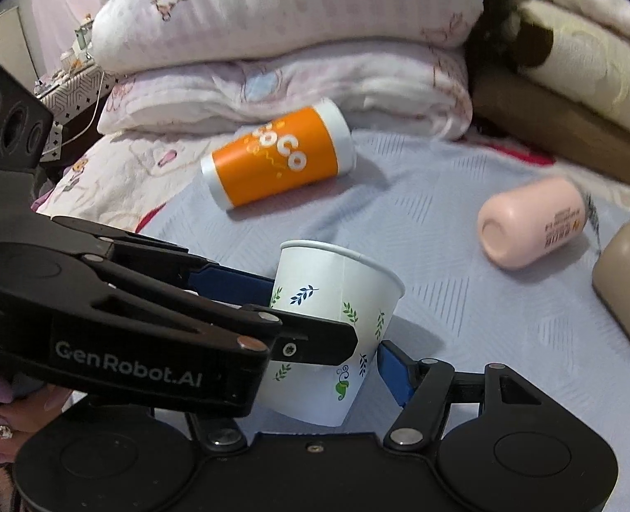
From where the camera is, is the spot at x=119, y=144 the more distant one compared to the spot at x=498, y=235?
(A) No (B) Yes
B
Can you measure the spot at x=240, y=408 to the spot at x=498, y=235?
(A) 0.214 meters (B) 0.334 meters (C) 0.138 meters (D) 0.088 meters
A
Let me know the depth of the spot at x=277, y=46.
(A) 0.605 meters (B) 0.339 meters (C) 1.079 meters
B
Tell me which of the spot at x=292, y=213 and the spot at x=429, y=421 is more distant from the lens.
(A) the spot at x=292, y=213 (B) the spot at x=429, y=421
A
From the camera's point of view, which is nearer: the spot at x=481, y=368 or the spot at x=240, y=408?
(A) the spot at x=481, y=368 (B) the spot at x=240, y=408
B
